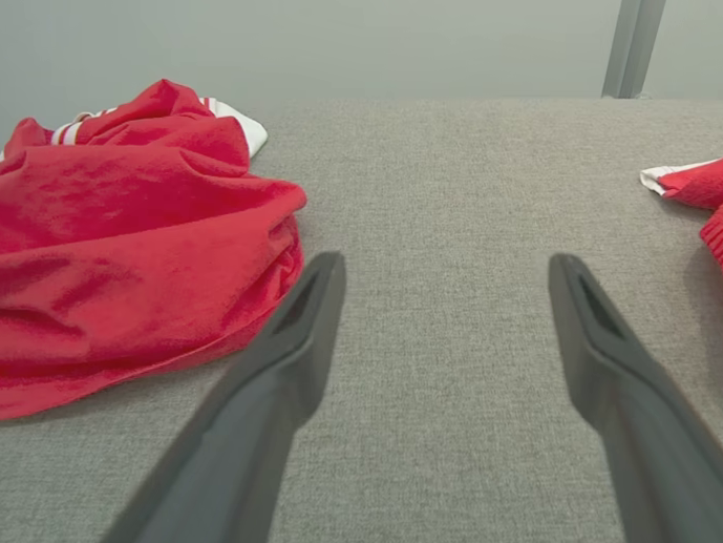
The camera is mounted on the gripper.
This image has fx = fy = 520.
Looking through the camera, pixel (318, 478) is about 0.187 m away.
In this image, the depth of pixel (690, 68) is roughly 0.700 m.
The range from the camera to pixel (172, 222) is 0.239 m.
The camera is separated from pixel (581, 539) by 0.164 m.
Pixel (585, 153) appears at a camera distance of 0.329 m.
